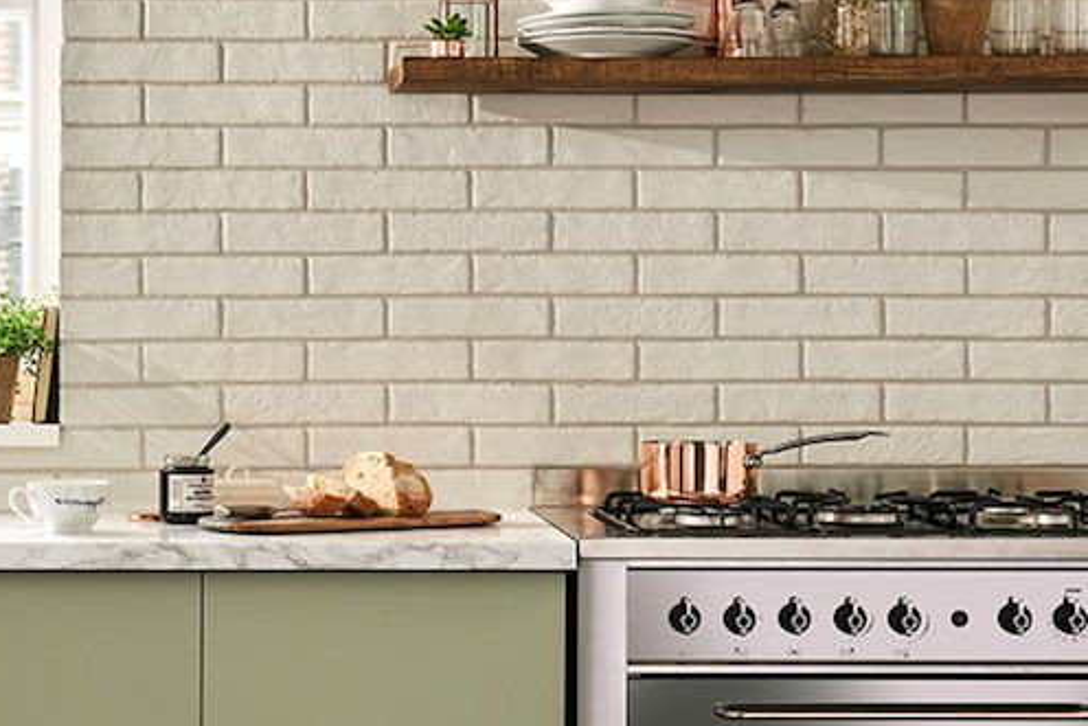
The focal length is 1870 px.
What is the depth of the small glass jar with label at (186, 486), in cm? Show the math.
Edges: (186, 456), (186, 524)
Actual span ≈ 10.6 cm
Apparent span = 524 - 456 = 68 px
Distance from the camera = focal length · actual span / apparent span = 1870 · 10.6 / 68 = 291.5 cm
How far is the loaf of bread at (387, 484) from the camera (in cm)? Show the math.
Edges: (356, 454), (424, 514)
Actual span ≈ 14.1 cm
Apparent span = √((424 - 356)² + (514 - 454)²) = 91 px
Distance from the camera = focal length · actual span / apparent span = 1870 · 14.1 / 91 = 289.7 cm
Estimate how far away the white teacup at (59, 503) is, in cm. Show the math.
Edges: (8, 501), (107, 501)
Actual span ≈ 14.4 cm
Apparent span = 107 - 8 = 99 px
Distance from the camera = focal length · actual span / apparent span = 1870 · 14.4 / 99 = 272.0 cm
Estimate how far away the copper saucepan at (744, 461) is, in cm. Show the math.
Edges: (640, 451), (888, 435)
Actual span ≈ 40.0 cm
Apparent span = √((888 - 640)² + (451 - 435)²) = 249 px
Distance from the camera = focal length · actual span / apparent span = 1870 · 40.0 / 249 = 300.4 cm
